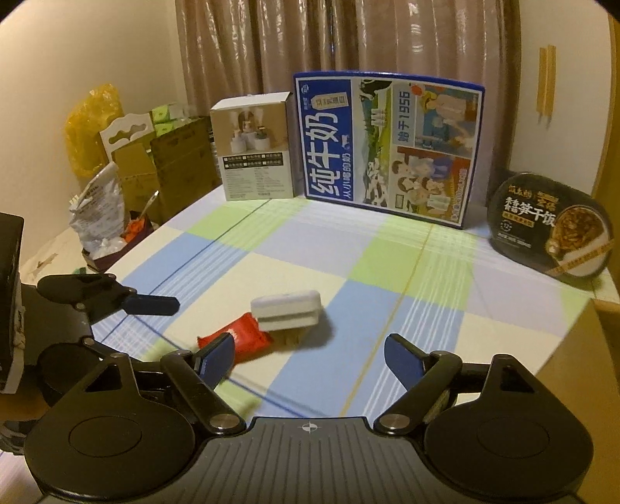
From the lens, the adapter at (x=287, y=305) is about 25 cm away.
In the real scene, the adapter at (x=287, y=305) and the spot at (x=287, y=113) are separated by 33 cm, point to point.
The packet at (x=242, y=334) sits 27 cm from the camera.
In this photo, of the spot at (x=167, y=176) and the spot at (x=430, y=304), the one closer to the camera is the spot at (x=430, y=304).
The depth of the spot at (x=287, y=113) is 42 cm.
